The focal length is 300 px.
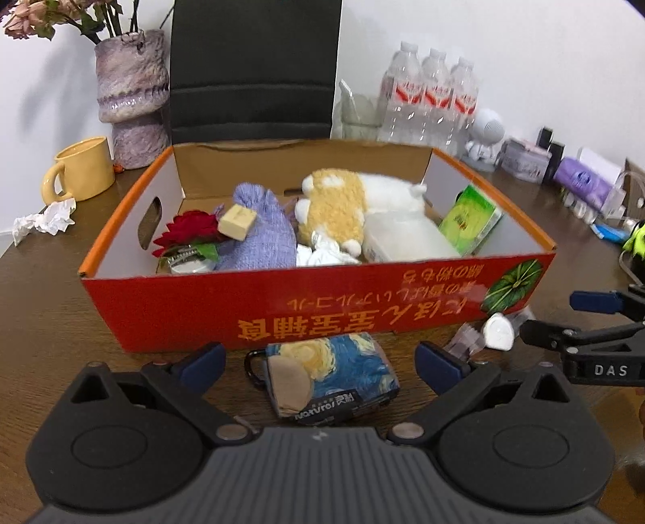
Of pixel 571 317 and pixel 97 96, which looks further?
pixel 97 96

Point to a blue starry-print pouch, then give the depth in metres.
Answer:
(335, 379), 0.154 metres

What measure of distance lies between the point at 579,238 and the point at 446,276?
42.9cm

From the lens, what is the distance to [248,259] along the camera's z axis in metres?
0.210

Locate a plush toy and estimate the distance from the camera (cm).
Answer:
(343,202), 24.7 cm

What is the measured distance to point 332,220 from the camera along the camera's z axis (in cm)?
23.4

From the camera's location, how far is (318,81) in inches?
15.14

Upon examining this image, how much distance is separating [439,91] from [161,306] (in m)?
0.565

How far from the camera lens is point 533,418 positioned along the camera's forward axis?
53 mm

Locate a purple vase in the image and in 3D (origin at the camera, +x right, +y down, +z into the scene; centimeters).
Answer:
(131, 97), at (-29.5, -26.9, 34.3)

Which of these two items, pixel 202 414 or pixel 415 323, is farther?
pixel 415 323

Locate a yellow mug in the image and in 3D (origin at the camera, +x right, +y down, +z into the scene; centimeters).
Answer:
[81, 169], at (-34.8, -14.5, 31.5)

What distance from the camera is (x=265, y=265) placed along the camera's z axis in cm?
20.4

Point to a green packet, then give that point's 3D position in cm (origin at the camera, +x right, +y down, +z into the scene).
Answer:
(470, 220), at (14.3, -4.8, 26.1)

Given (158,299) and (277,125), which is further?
(277,125)

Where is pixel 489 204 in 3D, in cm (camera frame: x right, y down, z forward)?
(15.6, -6.0, 24.4)

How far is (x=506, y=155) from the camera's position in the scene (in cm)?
58.7

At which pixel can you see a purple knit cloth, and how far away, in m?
[262,234], 0.227 m

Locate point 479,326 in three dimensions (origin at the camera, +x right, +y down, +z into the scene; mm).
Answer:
(127, 45, 215)

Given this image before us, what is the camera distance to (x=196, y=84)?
1.188 feet

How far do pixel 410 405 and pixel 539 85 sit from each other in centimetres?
78.8

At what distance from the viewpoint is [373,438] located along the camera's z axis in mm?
57

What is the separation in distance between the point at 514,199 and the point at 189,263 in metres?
0.525
